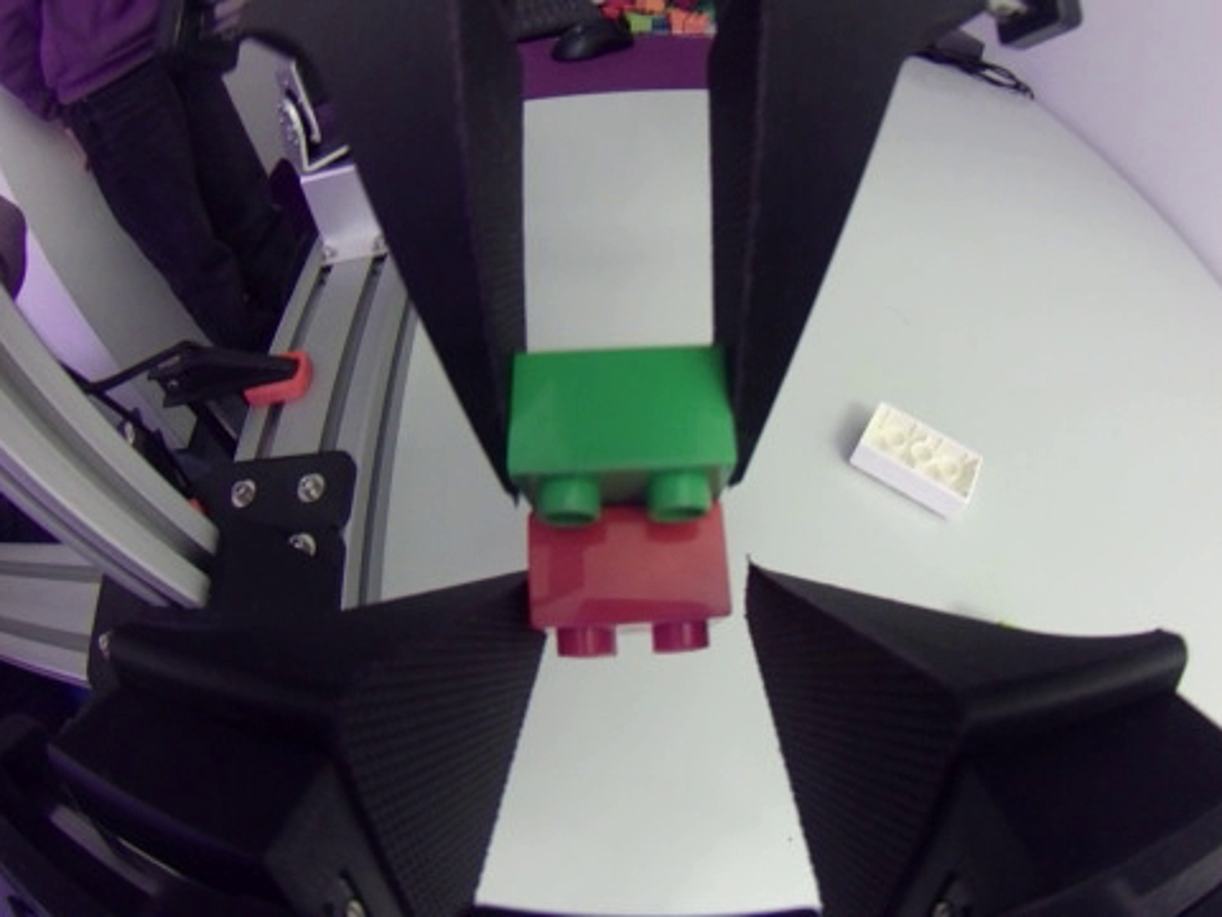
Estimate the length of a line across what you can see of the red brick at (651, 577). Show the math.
True span ~ 3.1 cm
Edges: (527, 584), (727, 573)
Span in pixels = sqrt((727 - 527)**2 + (584 - 573)**2) = 200 px
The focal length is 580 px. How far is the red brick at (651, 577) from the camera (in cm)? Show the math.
Depth = focal length * true span / span in pixels = 580 * 3.1 / 200 = 9.0 cm
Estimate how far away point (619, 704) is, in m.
0.22
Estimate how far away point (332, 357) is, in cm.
27.7
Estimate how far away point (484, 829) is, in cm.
9.0
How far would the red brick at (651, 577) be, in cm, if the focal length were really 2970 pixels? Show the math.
Depth = focal length * true span / span in pixels = 2970 * 3.1 / 200 = 46.0 cm
